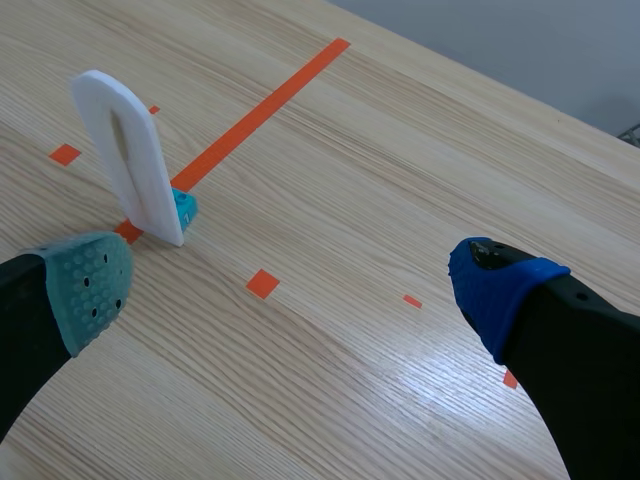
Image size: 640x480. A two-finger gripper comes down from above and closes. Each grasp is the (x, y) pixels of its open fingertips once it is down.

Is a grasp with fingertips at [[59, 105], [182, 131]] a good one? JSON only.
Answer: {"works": true}

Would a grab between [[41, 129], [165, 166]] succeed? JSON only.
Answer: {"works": false, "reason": "slips"}

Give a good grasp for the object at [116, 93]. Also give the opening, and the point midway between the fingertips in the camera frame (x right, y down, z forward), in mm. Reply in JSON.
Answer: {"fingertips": [[55, 96], [184, 151]], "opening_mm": 84, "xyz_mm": [-116, -64, 217]}

